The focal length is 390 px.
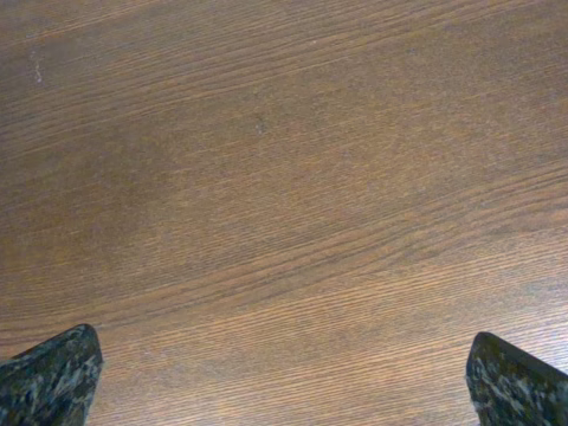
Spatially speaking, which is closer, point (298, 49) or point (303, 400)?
point (303, 400)

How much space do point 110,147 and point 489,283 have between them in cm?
31.2

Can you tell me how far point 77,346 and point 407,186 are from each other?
246mm

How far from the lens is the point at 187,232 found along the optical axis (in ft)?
0.99

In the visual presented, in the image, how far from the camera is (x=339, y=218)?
0.29 m

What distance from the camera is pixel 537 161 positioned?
0.27 metres

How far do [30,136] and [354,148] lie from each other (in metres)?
0.28

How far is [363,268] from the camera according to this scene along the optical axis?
27.7 centimetres

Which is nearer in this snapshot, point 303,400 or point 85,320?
point 303,400

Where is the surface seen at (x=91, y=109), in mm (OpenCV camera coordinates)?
(-166, -89, 334)

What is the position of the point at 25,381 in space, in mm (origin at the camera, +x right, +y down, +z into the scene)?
(-45, 30, 68)

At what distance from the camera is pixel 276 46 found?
31.8 centimetres

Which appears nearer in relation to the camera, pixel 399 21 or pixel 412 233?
pixel 412 233

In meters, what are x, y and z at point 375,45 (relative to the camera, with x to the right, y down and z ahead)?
(0.074, -0.134, 0.305)

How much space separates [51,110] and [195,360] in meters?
0.25

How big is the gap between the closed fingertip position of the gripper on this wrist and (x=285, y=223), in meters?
0.20

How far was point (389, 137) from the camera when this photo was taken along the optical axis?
0.954 ft

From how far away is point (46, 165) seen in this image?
33.1cm

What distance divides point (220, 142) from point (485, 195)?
205 mm

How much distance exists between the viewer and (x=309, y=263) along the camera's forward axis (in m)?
0.28

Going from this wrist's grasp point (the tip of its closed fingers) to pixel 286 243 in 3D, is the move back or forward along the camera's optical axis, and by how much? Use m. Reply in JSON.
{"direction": "forward", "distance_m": 0.193}

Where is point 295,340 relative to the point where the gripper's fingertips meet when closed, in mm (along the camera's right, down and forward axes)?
(7, 57, 180)

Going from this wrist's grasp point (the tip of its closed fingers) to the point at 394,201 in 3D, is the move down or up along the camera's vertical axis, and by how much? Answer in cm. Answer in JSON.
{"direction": "up", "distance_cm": 4.2}

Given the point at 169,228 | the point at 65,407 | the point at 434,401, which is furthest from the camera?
the point at 169,228

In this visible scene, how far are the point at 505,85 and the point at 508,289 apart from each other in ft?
0.50

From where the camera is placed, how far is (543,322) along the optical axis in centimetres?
25.3

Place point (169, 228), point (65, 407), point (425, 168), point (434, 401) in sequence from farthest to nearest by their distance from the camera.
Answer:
point (169, 228), point (425, 168), point (434, 401), point (65, 407)
